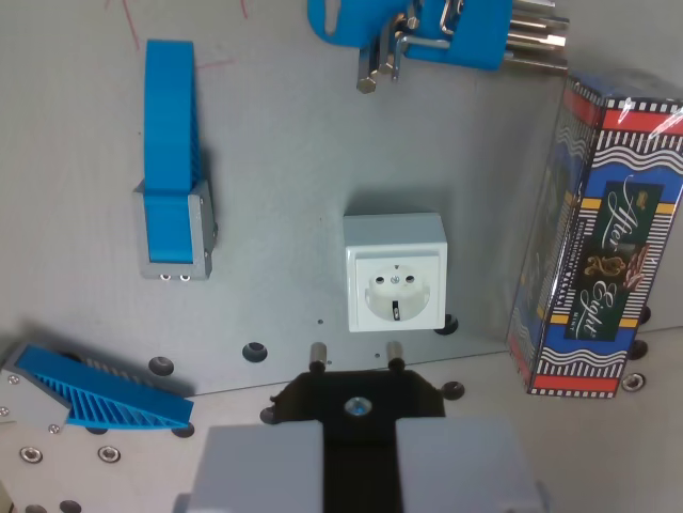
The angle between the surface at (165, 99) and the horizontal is 25 degrees.
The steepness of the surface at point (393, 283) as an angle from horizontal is 5 degrees.
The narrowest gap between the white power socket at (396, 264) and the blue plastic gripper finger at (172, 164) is 0.091m.
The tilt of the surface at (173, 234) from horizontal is 1 degree.
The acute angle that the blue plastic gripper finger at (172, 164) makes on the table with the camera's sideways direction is 88 degrees.
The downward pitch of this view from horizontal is 63 degrees.
